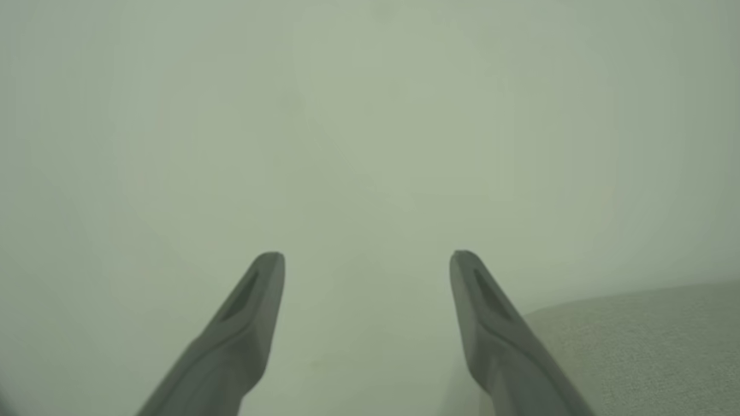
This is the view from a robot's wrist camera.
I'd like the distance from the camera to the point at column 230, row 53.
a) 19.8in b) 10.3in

a) 19.8in

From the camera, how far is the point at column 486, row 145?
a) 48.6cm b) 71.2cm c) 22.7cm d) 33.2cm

a) 48.6cm

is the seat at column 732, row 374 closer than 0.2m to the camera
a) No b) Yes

a) No

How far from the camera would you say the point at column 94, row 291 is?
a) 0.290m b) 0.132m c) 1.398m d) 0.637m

d) 0.637m

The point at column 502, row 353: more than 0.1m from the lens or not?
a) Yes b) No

b) No

